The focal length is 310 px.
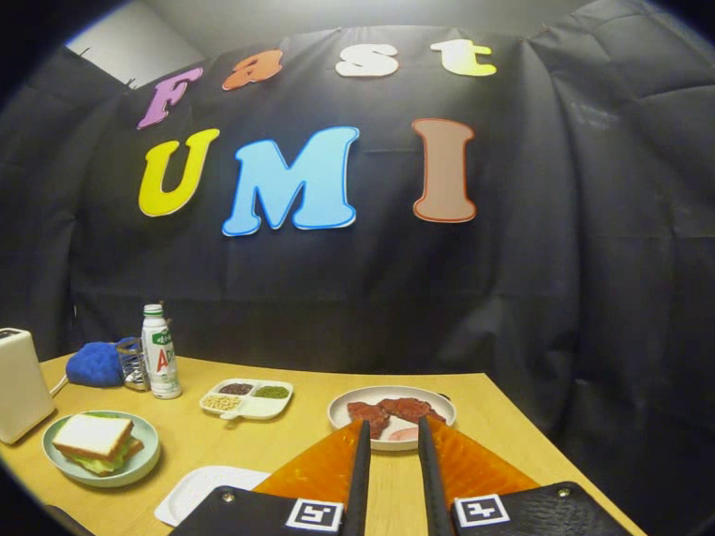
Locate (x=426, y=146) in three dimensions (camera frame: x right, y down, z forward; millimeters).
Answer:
(161, -350, 695)

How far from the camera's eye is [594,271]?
549mm

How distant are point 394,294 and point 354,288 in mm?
93

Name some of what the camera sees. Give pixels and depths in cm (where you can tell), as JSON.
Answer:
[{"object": "sandwich", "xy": [93, 439]}, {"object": "small divided dish", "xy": [246, 398], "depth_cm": 48.5}, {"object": "wooden table", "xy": [310, 395], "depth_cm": 54.5}, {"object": "green plate", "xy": [146, 461]}, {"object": "toaster", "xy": [4, 381]}]

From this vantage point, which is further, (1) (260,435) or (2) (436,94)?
(2) (436,94)

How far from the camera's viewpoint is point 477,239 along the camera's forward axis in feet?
2.23

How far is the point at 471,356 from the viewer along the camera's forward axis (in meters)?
0.67

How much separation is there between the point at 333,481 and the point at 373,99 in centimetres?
89.8

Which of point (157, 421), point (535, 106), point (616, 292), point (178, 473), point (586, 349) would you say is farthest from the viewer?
point (535, 106)

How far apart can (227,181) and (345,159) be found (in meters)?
0.33

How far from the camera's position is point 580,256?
58.5 centimetres

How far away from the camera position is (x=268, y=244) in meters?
0.72

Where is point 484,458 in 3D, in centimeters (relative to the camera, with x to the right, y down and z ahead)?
(4.4, 7.9, 8.4)

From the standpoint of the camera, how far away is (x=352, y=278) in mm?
696

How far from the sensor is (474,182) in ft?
2.23

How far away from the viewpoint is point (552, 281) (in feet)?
1.97

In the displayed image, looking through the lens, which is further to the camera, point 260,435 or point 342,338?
point 342,338

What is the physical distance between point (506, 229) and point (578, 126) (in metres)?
0.42
